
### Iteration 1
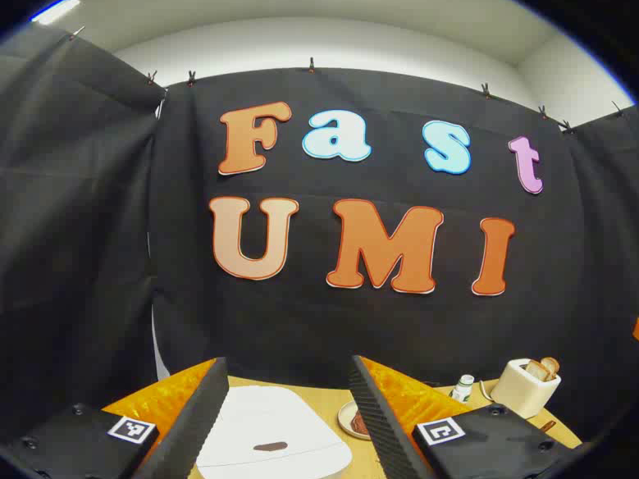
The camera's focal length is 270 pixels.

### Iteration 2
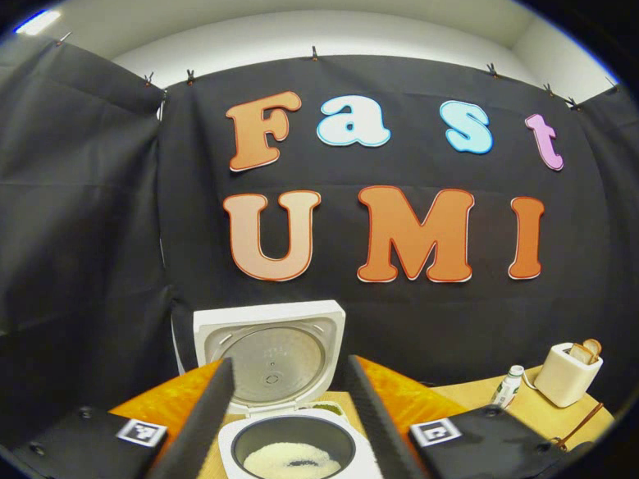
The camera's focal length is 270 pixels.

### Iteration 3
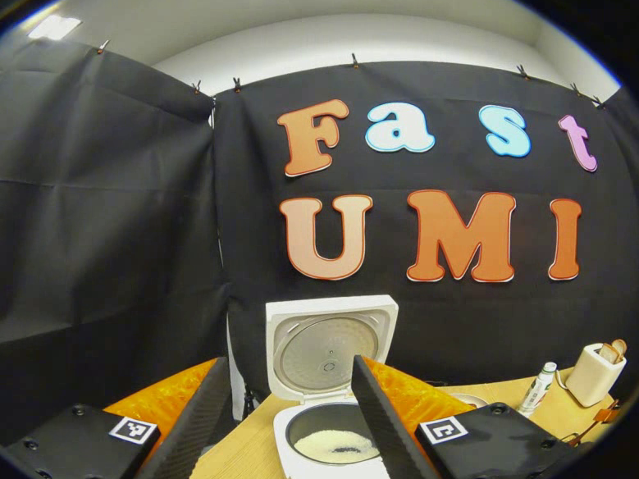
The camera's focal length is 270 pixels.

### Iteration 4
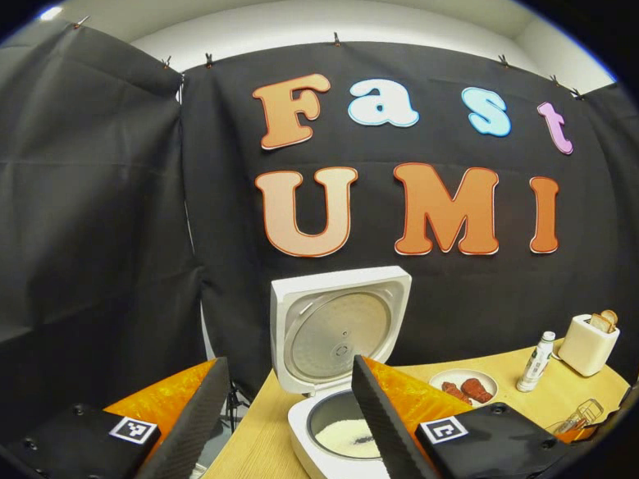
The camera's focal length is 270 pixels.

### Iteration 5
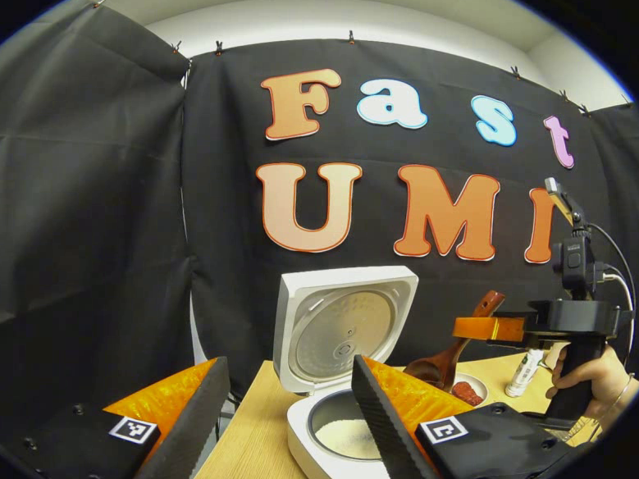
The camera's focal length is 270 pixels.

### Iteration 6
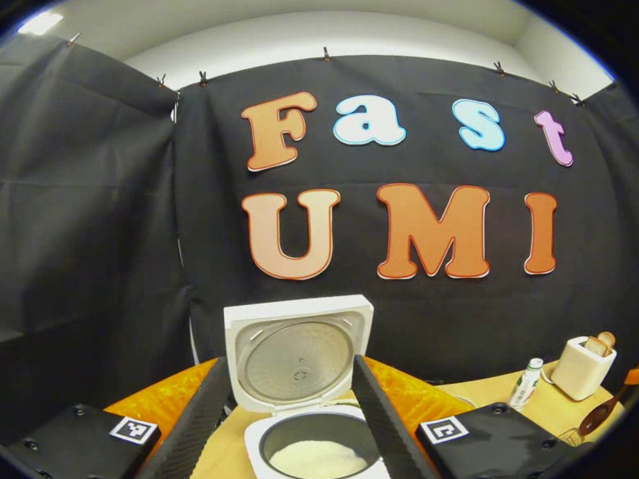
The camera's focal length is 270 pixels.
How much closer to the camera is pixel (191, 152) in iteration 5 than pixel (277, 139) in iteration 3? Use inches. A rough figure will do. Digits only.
5
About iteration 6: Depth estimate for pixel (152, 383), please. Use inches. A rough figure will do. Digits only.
24
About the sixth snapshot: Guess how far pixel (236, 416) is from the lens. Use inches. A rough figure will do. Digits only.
20
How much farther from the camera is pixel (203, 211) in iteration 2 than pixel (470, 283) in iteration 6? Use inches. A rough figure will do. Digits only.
5
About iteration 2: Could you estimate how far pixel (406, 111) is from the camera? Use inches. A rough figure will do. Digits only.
29
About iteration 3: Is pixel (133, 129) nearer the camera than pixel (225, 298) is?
yep
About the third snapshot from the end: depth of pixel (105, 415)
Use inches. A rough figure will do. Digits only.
2
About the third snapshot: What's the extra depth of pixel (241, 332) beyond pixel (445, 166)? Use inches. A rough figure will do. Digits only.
9
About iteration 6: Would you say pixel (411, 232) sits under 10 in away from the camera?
nope
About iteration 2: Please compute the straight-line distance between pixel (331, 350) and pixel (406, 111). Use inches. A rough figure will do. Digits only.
32
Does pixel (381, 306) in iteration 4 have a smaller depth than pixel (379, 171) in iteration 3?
yep
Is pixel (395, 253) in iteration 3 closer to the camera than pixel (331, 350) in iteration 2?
nope
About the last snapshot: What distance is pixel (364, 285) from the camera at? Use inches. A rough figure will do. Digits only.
30
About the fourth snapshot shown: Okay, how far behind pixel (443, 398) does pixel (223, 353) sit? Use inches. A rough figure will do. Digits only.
32
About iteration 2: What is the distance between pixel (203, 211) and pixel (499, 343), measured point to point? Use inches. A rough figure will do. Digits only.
46
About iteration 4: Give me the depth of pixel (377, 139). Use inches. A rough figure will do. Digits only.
30
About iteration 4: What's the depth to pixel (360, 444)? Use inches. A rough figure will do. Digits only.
13
